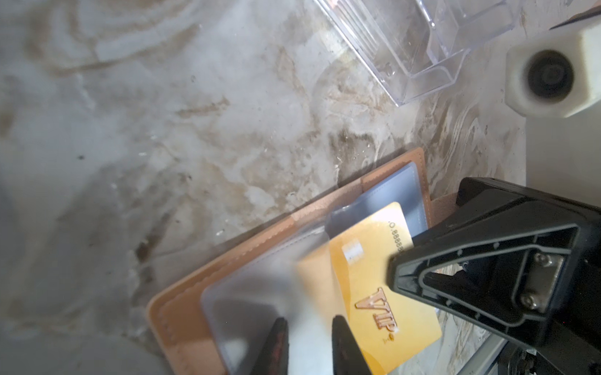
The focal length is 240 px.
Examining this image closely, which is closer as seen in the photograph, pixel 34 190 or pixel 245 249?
pixel 34 190

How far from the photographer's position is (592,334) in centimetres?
9.9

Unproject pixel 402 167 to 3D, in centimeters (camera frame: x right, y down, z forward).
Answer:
(6.4, -1.1, 15.0)

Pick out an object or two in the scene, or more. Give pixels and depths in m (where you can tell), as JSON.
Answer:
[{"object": "raised clear sleeve", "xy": [264, 285]}, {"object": "gold VIP card", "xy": [377, 304], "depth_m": 0.117}]

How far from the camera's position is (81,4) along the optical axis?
70 mm

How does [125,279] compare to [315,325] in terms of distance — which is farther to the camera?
[315,325]

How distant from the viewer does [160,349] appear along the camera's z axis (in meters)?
0.081

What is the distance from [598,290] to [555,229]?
3.5 cm

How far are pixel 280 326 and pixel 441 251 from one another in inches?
3.02

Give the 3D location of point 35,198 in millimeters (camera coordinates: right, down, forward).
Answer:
(-68, 3, 66)

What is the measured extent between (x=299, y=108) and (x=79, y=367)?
0.357 feet

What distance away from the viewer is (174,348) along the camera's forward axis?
3.29 inches

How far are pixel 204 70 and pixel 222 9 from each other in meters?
0.023

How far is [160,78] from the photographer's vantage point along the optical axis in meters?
0.080

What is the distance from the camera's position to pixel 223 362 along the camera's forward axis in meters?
0.092

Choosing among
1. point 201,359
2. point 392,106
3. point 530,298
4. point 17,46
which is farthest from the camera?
point 392,106

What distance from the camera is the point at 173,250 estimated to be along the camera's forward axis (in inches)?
3.27

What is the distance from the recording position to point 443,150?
18.3cm
